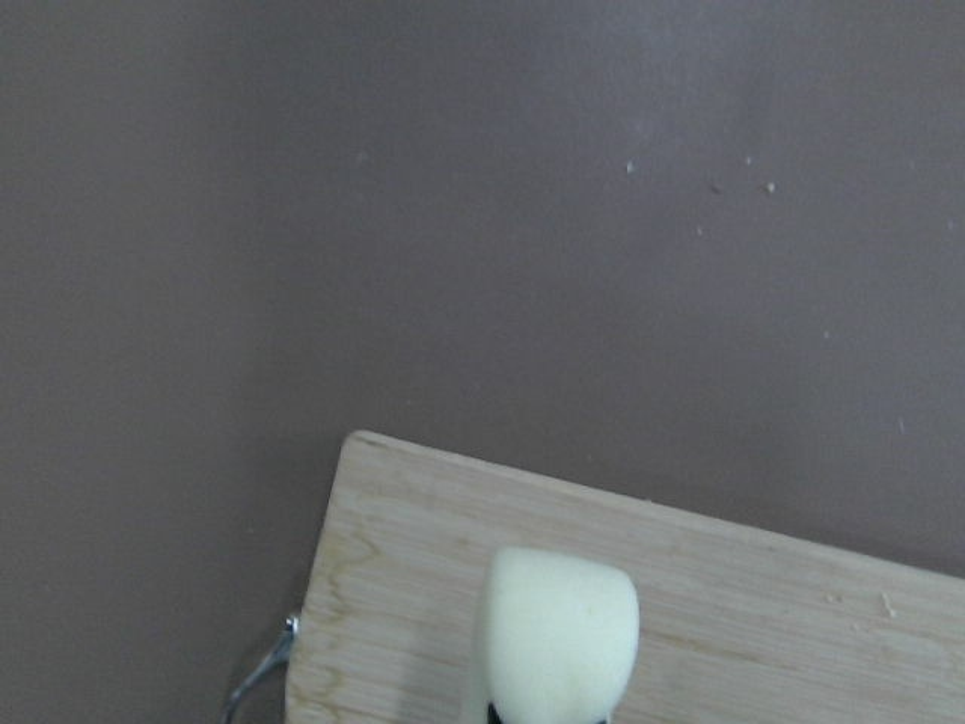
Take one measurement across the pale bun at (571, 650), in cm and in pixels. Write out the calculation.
Actual size ≈ 3.5 cm
Opposite edges: (475, 630), (633, 663)
Size in pixels = √((633 - 475)² + (663 - 630)²) = 161 px
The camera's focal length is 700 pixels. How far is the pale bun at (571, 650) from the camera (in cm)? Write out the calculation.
Distance = focal length · actual size / size in pixels = 700 · 3.5 / 161 = 15.2 cm
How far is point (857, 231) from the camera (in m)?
0.252
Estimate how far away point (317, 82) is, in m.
0.252
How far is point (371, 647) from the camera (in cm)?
22.4
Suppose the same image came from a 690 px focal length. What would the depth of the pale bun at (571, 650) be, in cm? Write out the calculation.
Distance = focal length · actual size / size in pixels = 690 · 3.5 / 161 = 15.0 cm
